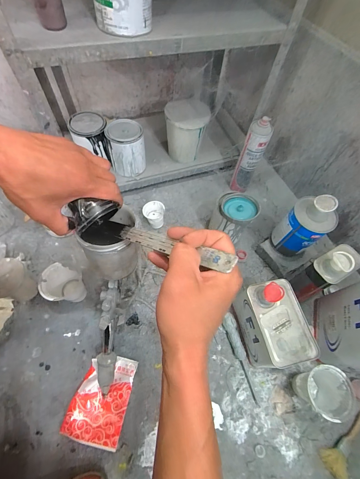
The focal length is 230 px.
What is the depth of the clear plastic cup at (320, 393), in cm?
48.8
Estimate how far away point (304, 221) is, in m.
0.530
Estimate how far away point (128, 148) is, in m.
0.651
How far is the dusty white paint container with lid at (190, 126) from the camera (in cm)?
74.3
